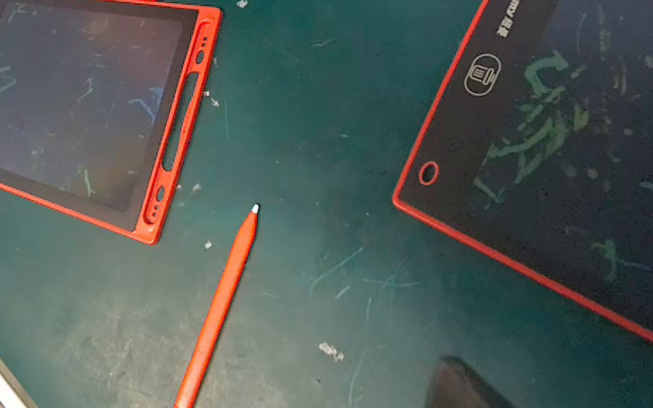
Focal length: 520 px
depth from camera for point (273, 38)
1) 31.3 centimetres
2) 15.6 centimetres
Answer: 1
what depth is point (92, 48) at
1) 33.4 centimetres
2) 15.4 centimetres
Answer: 1
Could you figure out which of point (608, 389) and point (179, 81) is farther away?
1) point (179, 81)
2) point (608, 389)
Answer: 1
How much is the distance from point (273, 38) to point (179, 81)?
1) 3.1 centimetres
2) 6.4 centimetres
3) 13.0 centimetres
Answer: 2
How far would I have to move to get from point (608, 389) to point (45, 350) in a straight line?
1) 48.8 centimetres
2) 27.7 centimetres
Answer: 2
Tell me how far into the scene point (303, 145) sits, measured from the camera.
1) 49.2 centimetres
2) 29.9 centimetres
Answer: 2
